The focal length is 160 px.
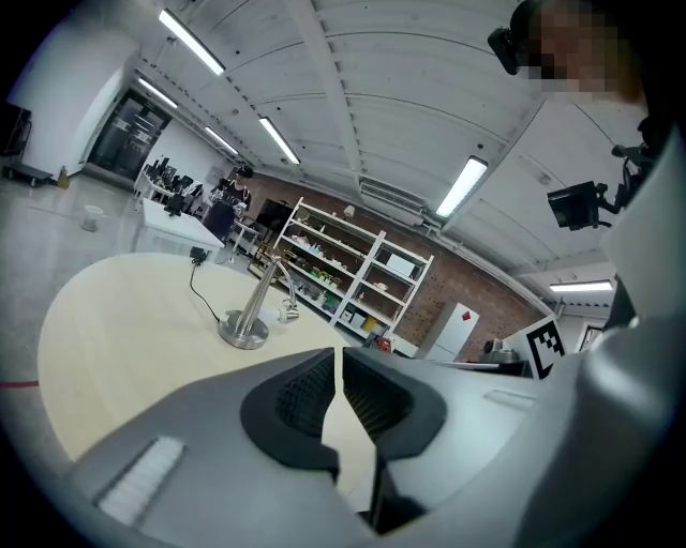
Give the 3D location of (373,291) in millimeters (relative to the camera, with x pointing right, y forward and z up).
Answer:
(803, 3502, -473)

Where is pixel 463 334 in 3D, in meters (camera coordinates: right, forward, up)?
(2.282, 2.375, -1.164)

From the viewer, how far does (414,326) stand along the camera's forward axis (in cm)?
317.7

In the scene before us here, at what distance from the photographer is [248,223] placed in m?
4.34

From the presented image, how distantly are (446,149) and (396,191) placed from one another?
1336mm

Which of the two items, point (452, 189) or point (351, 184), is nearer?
point (452, 189)

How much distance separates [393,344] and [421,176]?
2.85 metres

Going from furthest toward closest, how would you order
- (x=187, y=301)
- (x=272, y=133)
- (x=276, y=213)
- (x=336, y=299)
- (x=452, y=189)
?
1. (x=276, y=213)
2. (x=336, y=299)
3. (x=272, y=133)
4. (x=452, y=189)
5. (x=187, y=301)

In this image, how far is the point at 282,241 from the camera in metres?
4.05

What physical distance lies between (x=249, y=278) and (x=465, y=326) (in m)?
3.35

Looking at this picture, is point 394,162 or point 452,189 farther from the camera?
point 394,162

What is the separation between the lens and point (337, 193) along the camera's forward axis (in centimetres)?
393.7

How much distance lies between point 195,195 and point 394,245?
14.533 ft

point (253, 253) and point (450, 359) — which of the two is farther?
point (253, 253)

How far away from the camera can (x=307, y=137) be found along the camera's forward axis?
263.1cm

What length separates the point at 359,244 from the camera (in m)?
3.60

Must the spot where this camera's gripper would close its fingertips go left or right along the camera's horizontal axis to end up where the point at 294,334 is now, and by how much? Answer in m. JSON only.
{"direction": "left", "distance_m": 0.175}

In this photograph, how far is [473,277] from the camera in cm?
294.7

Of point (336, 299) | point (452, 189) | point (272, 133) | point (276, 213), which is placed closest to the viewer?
point (452, 189)

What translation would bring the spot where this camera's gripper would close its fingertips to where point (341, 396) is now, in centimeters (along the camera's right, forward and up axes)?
(0.4, 27.9, -30.4)

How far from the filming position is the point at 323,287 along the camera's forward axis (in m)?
3.58

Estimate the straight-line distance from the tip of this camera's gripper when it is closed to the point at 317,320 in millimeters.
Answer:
793

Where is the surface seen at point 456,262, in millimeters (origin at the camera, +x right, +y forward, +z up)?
(2605, 3081, 166)

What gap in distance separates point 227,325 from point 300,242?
3.37 m

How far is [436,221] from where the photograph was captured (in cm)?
290.3

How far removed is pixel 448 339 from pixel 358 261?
2.36m

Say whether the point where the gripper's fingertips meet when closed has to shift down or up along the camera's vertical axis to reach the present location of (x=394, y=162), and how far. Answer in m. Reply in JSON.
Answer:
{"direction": "up", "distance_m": 1.776}
